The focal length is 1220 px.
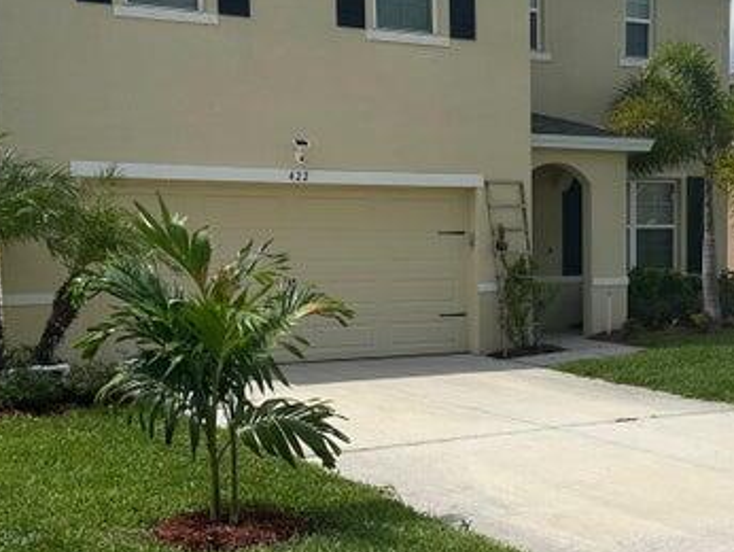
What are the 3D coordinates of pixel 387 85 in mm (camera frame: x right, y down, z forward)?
(275, -2355, 15378)

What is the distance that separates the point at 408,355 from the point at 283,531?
30.3ft

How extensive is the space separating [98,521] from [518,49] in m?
10.7

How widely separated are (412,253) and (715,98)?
206 inches

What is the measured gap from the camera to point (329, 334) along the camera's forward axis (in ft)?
51.2

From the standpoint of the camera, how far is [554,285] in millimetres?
18367

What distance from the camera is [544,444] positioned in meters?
9.72

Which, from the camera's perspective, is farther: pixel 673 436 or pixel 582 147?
pixel 582 147

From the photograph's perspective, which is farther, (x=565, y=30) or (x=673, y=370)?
(x=565, y=30)

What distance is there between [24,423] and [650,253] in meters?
11.9

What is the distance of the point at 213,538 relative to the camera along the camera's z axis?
661 cm

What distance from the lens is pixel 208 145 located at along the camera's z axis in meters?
14.4

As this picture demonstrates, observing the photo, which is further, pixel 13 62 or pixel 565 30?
pixel 565 30

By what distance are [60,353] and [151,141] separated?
2.57 meters

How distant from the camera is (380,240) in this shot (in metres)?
15.7

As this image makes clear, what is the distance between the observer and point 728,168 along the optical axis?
689 inches

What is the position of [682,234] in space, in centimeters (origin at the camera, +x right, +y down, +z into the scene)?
(524, -70, 1987)

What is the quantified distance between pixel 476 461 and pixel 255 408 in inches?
107

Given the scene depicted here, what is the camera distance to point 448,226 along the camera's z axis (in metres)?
16.1

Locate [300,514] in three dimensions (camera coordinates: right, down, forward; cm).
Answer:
(-39, 142, 721)

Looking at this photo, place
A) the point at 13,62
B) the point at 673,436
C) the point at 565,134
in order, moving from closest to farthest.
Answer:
the point at 673,436 < the point at 13,62 < the point at 565,134

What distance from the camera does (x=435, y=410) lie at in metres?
11.5

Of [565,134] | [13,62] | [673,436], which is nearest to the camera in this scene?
[673,436]
